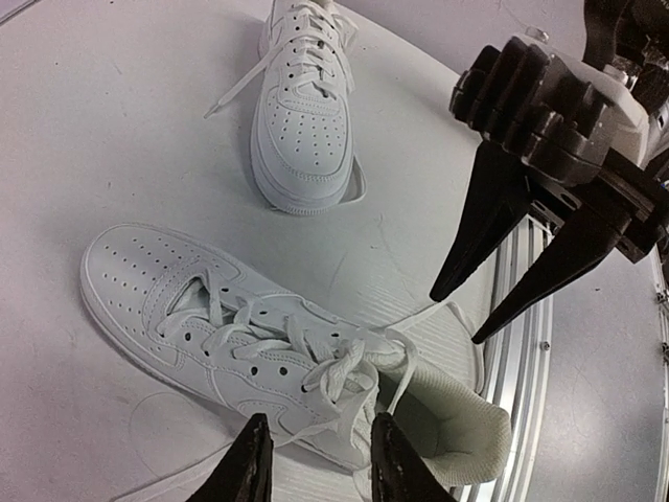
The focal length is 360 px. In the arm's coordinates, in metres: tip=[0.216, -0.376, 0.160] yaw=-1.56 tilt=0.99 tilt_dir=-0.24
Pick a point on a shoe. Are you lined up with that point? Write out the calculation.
Shoe: pixel (195, 318)
Spot straight below the gripper: (247, 420)
Error right in the picture: about -0.040 m
Error up in the picture: about 0.048 m
Picture right, in the arm's axes = (cos(yaw), sin(yaw)) = (cos(-1.56), sin(-1.56)) = (0.011, -1.000)
Picture up, in the arm's axes = (-sin(yaw), cos(yaw)) = (1.000, 0.011)
Move = error right * picture right + error up * picture up = -0.040 * (0.011, -1.000) + 0.048 * (1.000, 0.011) = (0.048, 0.041) m
Goal = tip + move = (0.216, -0.376) + (0.048, 0.041) = (0.264, -0.335) m
Length of the move = sqrt(0.048^2 + 0.041^2) = 0.063 m
Lined up (within 0.02 m)? 0.063 >= 0.02, so no
